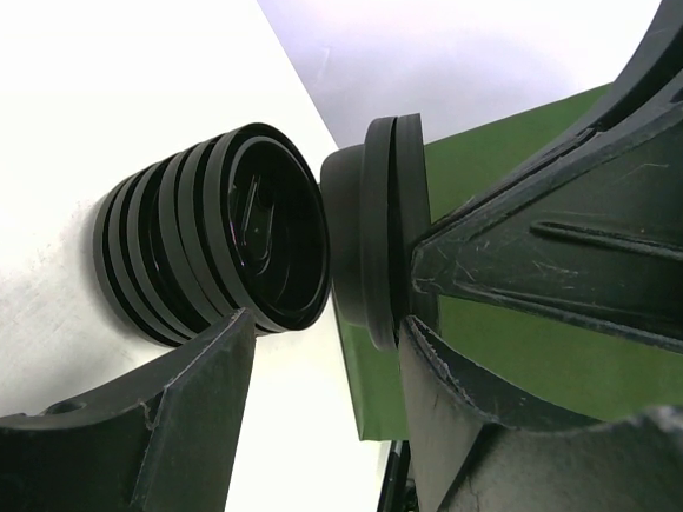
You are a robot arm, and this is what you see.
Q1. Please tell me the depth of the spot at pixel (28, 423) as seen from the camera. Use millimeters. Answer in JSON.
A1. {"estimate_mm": 59}

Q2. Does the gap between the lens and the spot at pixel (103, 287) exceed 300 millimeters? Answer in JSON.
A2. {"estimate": false}

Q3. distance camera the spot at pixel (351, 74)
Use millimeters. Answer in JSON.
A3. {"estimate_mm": 475}

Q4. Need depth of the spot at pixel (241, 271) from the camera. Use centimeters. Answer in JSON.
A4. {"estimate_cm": 16.6}

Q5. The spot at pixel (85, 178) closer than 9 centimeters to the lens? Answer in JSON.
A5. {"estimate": false}

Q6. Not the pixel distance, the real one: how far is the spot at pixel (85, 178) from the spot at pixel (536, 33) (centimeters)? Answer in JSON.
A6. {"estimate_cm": 38.8}

